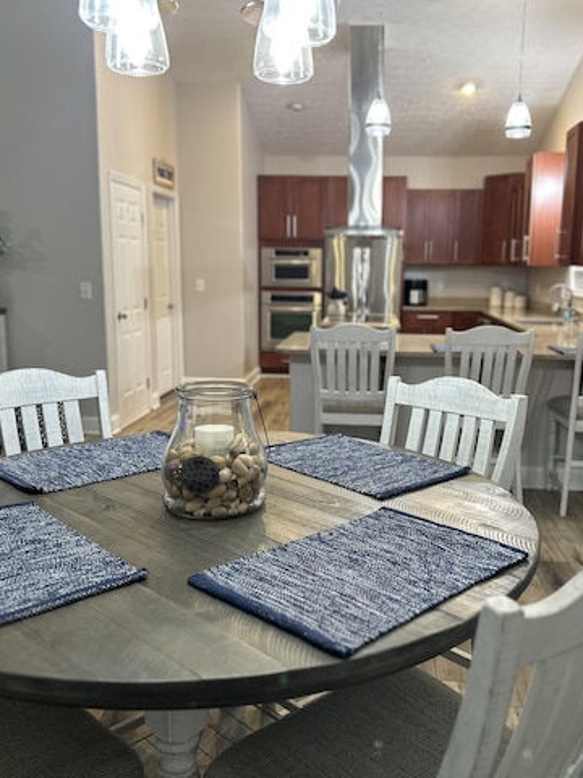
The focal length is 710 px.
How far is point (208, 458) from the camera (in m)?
1.390
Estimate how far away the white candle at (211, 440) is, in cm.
137.2
